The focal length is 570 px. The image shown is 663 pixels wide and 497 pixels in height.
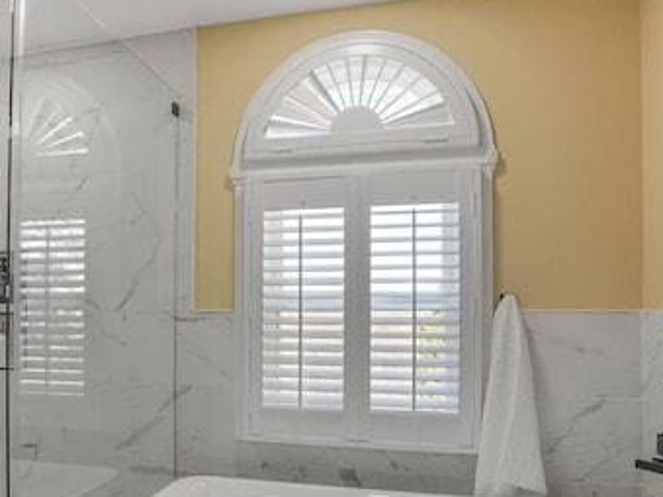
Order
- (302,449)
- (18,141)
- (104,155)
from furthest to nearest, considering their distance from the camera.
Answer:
(302,449)
(104,155)
(18,141)

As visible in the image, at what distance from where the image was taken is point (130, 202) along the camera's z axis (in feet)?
6.85

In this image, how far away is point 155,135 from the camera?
2.32 meters

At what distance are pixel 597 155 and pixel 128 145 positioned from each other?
1738 millimetres

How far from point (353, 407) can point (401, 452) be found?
261 mm

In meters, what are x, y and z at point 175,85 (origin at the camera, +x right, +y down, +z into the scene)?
(-0.71, -0.72, 2.56)

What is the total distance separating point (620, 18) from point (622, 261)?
2.92 ft

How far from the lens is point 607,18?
7.66 feet

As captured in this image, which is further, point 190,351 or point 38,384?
point 190,351

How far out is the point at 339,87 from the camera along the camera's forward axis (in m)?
2.44

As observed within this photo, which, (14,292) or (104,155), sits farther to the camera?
(104,155)

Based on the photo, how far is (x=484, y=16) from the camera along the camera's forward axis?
94.6 inches

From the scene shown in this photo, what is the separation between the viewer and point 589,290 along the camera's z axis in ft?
7.30

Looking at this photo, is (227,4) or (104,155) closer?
(104,155)

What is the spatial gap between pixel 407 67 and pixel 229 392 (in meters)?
1.51

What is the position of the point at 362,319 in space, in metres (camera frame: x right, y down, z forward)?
(0.11, 0.29, 2.27)

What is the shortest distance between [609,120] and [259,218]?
1359mm

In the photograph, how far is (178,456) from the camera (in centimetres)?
236

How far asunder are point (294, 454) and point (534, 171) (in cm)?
146

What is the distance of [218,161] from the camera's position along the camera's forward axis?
2.48 metres

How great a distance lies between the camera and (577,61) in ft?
7.65

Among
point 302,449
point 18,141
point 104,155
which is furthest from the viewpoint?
point 302,449

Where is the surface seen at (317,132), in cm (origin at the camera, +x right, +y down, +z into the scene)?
(-7, -47, 242)
